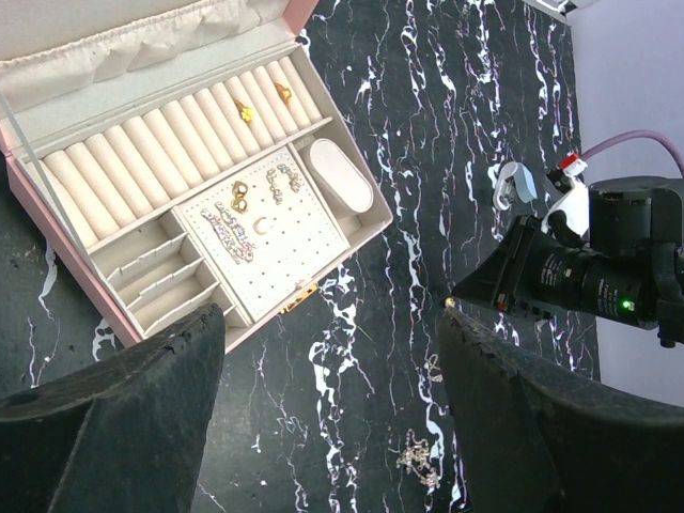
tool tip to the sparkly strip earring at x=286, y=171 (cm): 23.0
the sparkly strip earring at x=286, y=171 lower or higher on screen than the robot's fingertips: higher
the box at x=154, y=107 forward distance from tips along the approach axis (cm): 19.6
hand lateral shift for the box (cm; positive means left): 12.1
